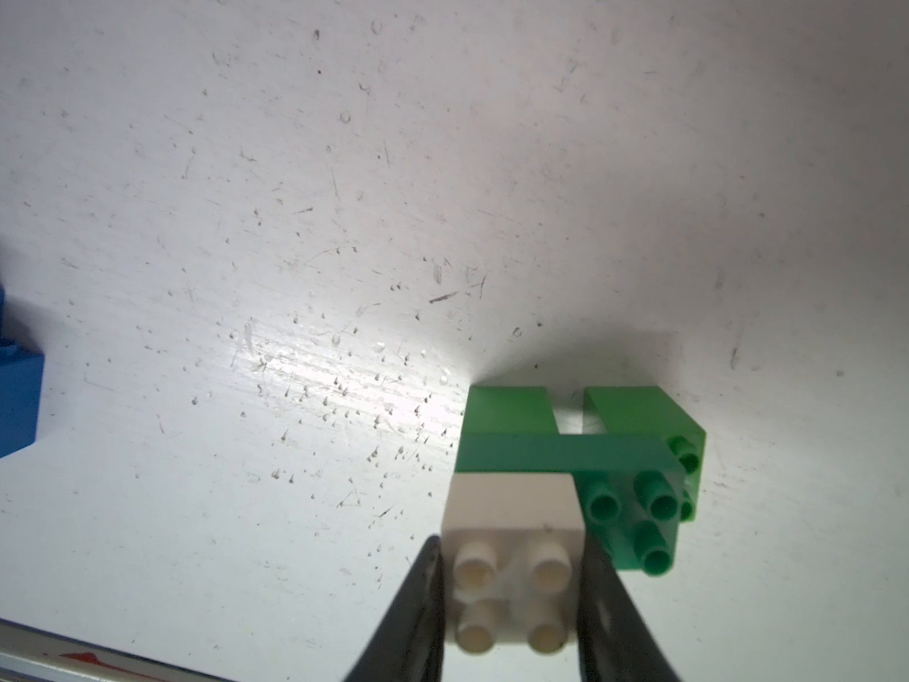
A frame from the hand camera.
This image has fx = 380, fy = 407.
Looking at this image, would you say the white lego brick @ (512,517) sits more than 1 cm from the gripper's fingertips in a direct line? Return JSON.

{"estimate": true}

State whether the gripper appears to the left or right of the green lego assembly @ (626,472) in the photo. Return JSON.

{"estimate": "left"}

